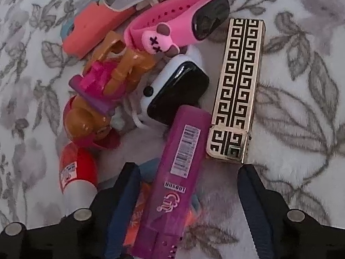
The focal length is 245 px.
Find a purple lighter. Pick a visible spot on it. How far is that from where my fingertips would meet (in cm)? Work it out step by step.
Where the fingertips would meet: at (188, 171), depth ≈ 12.9 cm
Purple lighter: at (174, 190), depth ≈ 10.5 cm
Ahead = object depth - fingertip depth = 10.5 - 12.9 = -2.4 cm
Right of the fingertips ≈ -0.6 cm
Down from the fingertips ≈ 0.2 cm
Distance = √(ahead² + right² + down²) = √((-2.4)² + (-0.6)² + 0.2²) = 2.5 cm
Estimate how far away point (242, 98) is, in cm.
12.2
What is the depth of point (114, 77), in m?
0.110
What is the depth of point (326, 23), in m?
0.127
